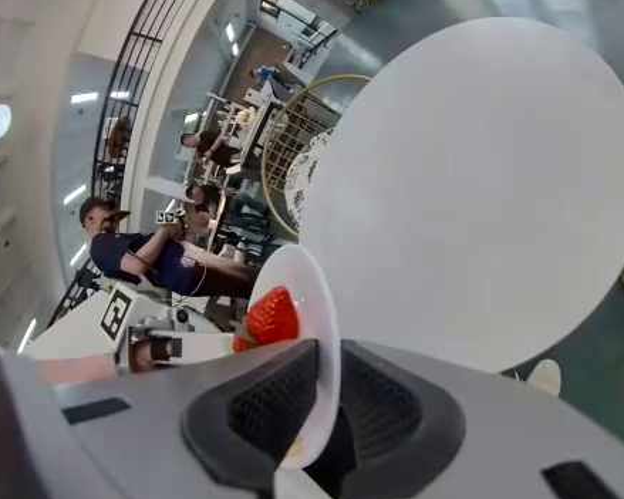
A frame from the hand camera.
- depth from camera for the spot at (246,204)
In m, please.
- 2.967 metres, roughly.
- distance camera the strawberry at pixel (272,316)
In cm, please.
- That's 14.4 centimetres.
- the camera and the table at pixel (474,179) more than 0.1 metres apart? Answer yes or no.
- yes
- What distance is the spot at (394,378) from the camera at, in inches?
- 2.7 inches or so.
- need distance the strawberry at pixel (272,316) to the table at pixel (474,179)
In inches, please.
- It's about 8.1 inches.
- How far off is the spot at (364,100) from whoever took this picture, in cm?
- Its depth is about 36.1 centimetres.
